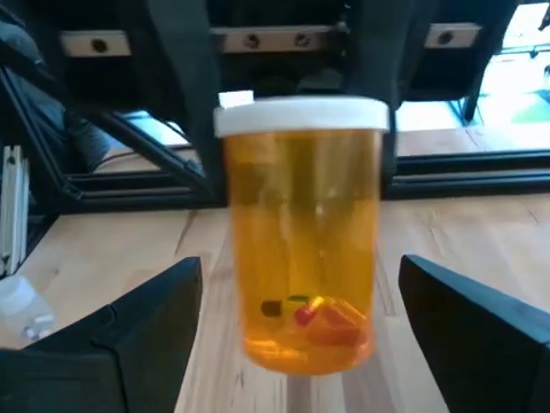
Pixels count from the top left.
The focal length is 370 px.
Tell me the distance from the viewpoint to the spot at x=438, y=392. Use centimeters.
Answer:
28.3 centimeters
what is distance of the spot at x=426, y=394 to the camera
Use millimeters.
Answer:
283 millimeters
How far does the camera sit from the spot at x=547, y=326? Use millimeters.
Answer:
65 millimeters
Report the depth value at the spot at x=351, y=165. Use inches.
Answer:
3.5 inches
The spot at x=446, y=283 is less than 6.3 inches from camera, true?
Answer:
yes
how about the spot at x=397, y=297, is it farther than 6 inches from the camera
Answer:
yes
